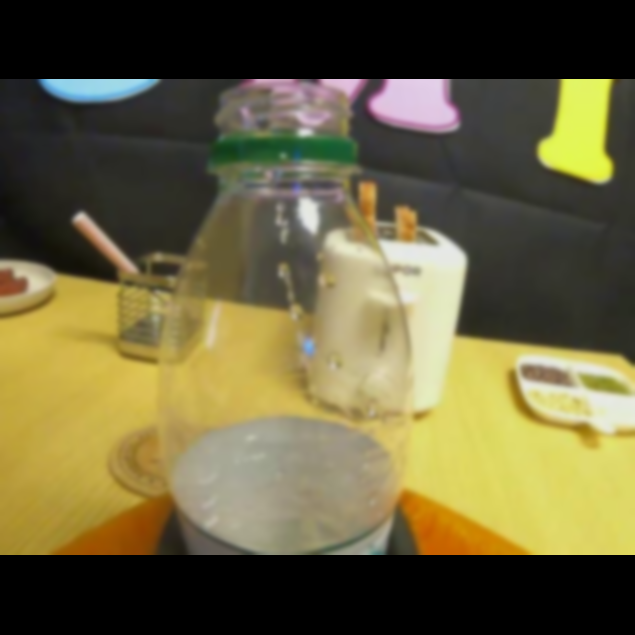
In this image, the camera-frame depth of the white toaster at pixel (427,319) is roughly 0.36 m.
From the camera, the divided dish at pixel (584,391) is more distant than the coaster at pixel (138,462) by 0.17 m.
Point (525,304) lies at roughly 0.71 m from the camera.
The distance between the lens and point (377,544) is 0.10 m.
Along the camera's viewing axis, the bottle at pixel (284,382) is 0.09 m out.
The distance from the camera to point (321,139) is 0.09 m.
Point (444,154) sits 0.63 m from the camera.
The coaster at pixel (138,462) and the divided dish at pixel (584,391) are 0.43 m apart.
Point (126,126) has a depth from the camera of 0.64 m.
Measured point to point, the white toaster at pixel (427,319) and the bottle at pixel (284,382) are 0.28 m apart.
